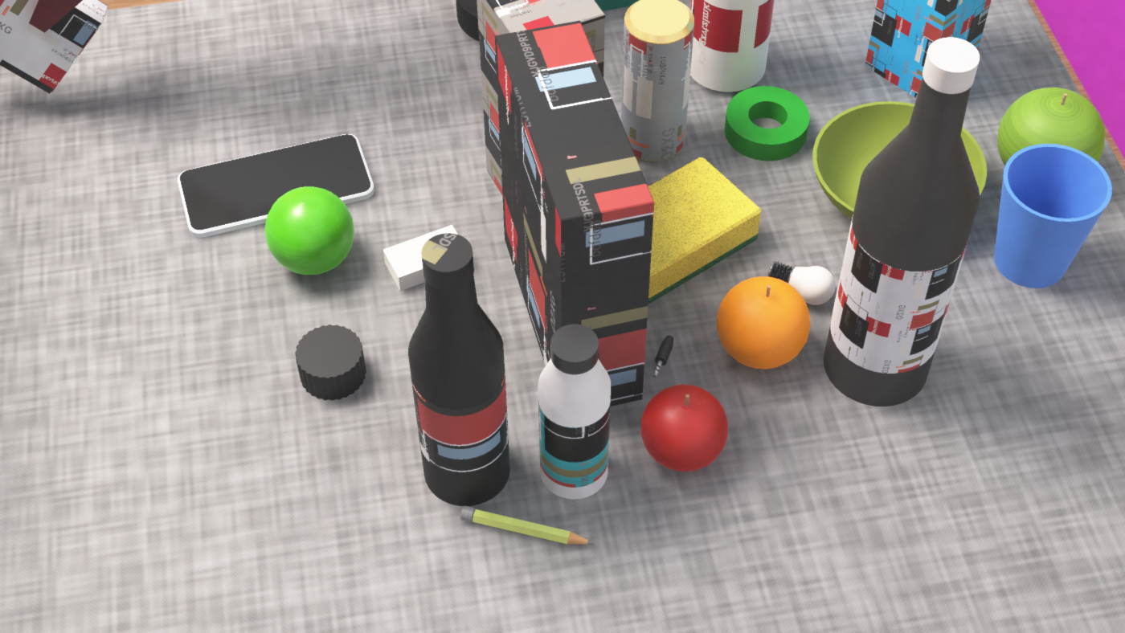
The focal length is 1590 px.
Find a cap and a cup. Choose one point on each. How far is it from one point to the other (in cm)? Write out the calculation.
Cap: at (330, 362), depth ≈ 112.9 cm
Cup: at (1052, 193), depth ≈ 120.2 cm
Offset across the image ≈ 55.0 cm
Depth offset = 120.2 − 112.9 = 7.3 cm
Distance = √(offset across the image² + depth offset²) = √(55.0² + 7.3²) = 55.5 cm
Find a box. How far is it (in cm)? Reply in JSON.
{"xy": [574, 199], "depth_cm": 97.8}
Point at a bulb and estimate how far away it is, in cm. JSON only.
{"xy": [806, 281], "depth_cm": 117.7}
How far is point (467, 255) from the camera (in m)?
0.923
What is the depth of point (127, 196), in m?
1.267
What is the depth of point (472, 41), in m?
1.380
